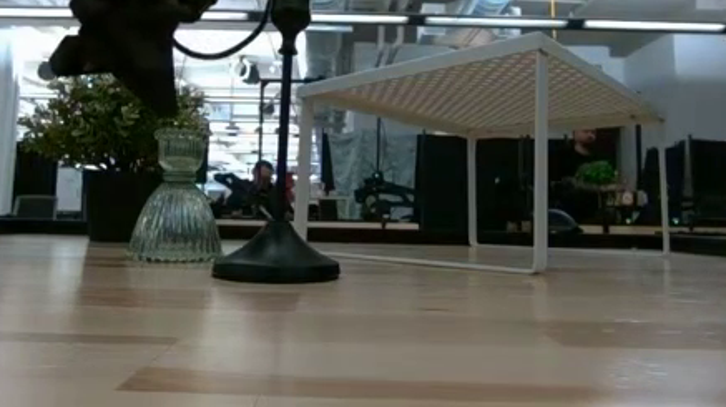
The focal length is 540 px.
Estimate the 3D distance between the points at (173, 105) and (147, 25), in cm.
6.0
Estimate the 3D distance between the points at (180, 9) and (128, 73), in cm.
5.9
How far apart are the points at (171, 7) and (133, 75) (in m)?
0.06
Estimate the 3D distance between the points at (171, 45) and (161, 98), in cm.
4.0
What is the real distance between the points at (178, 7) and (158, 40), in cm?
2.8
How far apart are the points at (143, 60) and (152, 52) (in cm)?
1.1
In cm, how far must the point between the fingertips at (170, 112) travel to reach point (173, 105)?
0.6
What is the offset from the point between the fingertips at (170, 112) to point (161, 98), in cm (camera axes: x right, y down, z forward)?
-0.3, -0.9, -0.9
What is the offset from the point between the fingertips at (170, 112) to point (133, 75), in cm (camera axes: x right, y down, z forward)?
-2.5, -2.6, -0.4
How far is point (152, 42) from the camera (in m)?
0.39
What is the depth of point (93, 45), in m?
0.39
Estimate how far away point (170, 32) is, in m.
0.39
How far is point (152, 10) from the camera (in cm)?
37.3
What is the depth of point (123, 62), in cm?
39.0
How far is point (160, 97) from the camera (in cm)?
38.4
